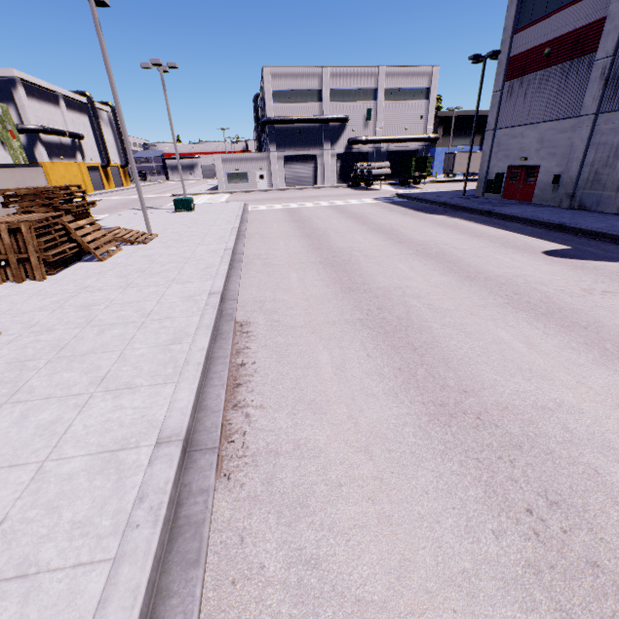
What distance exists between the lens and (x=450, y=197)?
2669 cm

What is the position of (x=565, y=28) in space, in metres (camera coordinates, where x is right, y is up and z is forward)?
(14.97, 16.40, 18.26)

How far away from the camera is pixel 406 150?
48.8 meters

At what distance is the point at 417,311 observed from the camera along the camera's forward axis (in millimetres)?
7535

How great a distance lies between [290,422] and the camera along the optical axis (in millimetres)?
4443

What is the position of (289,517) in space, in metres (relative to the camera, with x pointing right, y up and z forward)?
(-0.21, -2.17, 3.25)

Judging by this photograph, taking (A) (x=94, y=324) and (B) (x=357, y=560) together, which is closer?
(B) (x=357, y=560)

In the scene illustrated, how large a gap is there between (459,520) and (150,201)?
4377 centimetres

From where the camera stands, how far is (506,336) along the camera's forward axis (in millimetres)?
6318

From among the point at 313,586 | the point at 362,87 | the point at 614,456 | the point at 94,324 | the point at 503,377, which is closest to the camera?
the point at 313,586

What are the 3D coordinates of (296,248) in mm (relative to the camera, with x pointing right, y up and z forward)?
(-558, 2710, 13753)

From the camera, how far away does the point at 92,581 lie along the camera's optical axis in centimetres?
258

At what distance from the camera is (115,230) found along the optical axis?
1555 centimetres

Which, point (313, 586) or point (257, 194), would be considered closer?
point (313, 586)

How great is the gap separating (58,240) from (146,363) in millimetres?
8733

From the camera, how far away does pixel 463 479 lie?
3559mm

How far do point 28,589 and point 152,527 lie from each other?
938mm

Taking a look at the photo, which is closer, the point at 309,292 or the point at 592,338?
the point at 592,338

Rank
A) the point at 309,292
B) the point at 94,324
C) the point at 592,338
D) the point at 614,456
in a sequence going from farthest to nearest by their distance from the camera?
the point at 309,292, the point at 94,324, the point at 592,338, the point at 614,456

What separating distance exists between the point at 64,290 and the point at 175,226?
10.6 metres

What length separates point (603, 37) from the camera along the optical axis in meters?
16.2

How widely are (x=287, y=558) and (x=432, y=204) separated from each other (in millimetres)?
26414

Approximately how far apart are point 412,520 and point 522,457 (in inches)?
65.9
